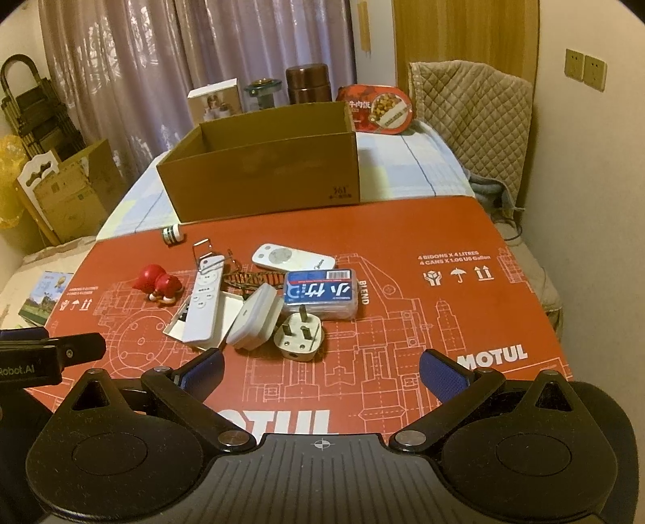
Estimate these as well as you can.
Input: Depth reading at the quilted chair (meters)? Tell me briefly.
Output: 0.708 m.
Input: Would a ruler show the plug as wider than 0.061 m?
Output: No
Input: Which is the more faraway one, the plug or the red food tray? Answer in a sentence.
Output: I'd go with the red food tray.
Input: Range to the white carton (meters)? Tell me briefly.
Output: 0.625 m from the camera.
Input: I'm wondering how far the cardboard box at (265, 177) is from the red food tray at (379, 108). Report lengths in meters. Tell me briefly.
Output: 0.413 m
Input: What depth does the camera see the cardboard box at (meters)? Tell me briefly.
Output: Roughly 0.449 m.
